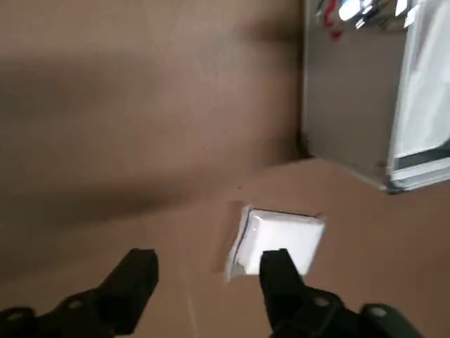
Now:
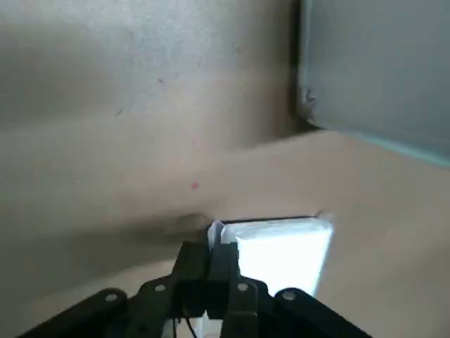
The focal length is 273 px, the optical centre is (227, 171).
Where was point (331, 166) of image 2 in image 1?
[324, 179]
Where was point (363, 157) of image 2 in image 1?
[348, 174]
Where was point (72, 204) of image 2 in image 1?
[179, 192]
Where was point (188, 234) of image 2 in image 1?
[234, 214]
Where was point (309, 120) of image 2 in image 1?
[306, 152]
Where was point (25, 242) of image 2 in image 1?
[156, 209]
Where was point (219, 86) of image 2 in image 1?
[255, 134]
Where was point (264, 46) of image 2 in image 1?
[280, 112]
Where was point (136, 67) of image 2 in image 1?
[215, 126]
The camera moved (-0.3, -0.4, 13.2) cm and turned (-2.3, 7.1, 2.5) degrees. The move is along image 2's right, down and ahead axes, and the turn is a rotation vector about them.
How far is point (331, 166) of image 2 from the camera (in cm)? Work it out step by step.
In image 1: (324, 179)
Lens distortion: small
With the camera's turn undone = (324, 179) rotated by (2.3, -7.1, -2.5) degrees = (287, 165)
Disparity in x = 287 - 331 = -44 px
Pixels from centre = 287 - 227 = 60 px
Depth = (focal length * move right - pixels from centre * move ahead) / disparity = (273 * (-0.3) - 60 * 13.2) / (-44) = (-81.9 - 792) / (-44) = -873.9 / (-44) = 19.9 cm
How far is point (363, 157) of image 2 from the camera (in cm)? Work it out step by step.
In image 1: (348, 174)
Lens distortion: small
With the camera's turn undone = (348, 174) rotated by (2.3, -7.1, -2.5) degrees = (309, 159)
Disparity in x = 309 - 363 = -54 px
Pixels from centre = 309 - 227 = 82 px
Depth = (focal length * move right - pixels from centre * move ahead) / disparity = (273 * (-0.3) - 82 * 13.2) / (-54) = (-81.9 - 1082.4) / (-54) = -1164.3 / (-54) = 21.6 cm
